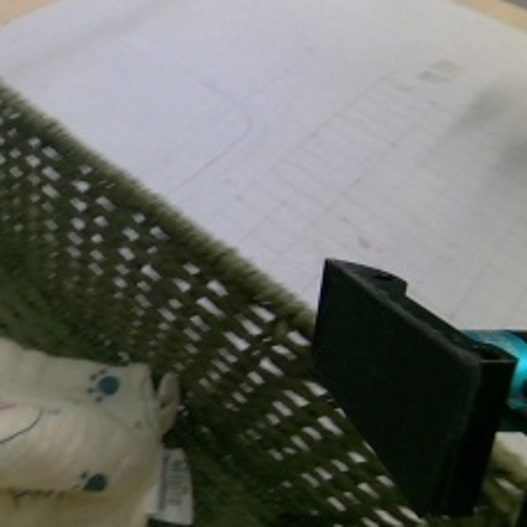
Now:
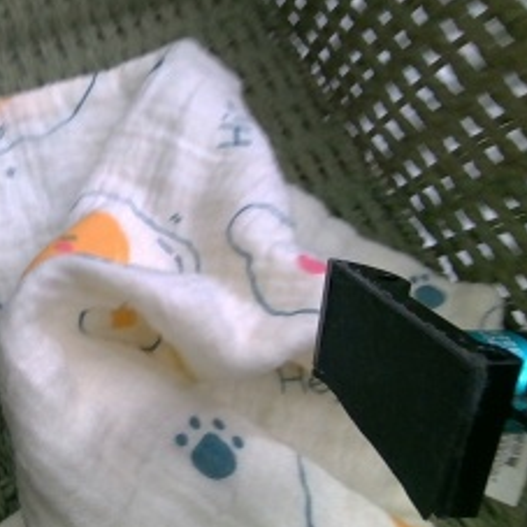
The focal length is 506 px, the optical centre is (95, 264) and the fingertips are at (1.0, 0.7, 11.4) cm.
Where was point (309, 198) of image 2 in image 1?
[5, 341]
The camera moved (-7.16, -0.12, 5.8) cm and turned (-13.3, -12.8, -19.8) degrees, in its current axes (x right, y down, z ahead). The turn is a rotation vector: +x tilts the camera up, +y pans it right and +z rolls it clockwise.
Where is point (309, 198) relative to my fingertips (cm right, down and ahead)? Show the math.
Same point in image 1: (5, 341)
Lens distortion: small
Without the rotation = (5, 341) rotated by (13.3, 12.8, 19.8) degrees = (117, 209)
Parallax in x = 117 - 309 = -192 px
Pixels from centre = 117 - 95 = 22 px
Depth = (focal length * move right - pixels from centre * move ahead) / parallax = (506 * (-7.16) - 22 * 5.8) / (-192) = (-3622.96 - 127.6) / (-192) = -3750.56 / (-192) = 19.5 cm
Right of the camera = (x - centre x) * depth / focal length = (309 - 95) * 19.5 / 506 = 8.2 cm
Down from the camera = (y - centre y) * depth / focal length = (198 - 264) * 19.5 / 506 = -2.5 cm
Offset = (right, down, depth) - fingertips = (8.2, -2.5, 19.5) - (1.0, 0.7, 11.4) = (7.2, -3.2, 8.1) cm
If I closed now, would that point be between the fingertips? no
